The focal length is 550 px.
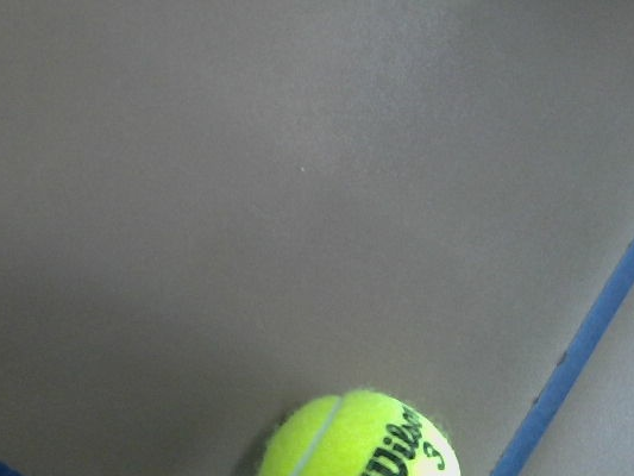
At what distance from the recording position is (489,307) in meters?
0.221

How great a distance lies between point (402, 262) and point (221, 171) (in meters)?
0.079

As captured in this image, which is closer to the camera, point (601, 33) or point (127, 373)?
point (127, 373)

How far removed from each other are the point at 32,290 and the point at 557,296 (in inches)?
8.05

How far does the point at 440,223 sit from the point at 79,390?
0.152 meters

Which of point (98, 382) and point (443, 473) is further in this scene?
point (98, 382)

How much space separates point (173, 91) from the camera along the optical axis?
210 mm

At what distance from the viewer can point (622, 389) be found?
22.6 centimetres

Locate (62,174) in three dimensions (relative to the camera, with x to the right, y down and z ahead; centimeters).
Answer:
(-9.5, -2.4, 20.5)

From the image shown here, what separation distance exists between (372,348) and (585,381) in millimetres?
90

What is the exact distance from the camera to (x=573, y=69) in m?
0.228

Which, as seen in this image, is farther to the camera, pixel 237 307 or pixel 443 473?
pixel 237 307

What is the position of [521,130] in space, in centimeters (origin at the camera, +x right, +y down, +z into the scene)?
(8.3, -4.4, 22.5)

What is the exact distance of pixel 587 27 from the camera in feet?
0.751

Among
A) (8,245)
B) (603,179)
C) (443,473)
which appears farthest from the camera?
(603,179)

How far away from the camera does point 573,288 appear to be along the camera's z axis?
225 millimetres

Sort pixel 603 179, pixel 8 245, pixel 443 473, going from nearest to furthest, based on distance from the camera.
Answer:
pixel 443 473 → pixel 8 245 → pixel 603 179

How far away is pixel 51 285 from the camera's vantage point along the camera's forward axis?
8.02 inches

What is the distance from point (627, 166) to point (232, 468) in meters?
0.201

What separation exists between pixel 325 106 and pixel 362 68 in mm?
21

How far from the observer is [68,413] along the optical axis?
20.3 cm

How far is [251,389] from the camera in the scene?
0.690 feet

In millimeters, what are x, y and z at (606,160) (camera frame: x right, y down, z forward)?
(119, -32, 228)
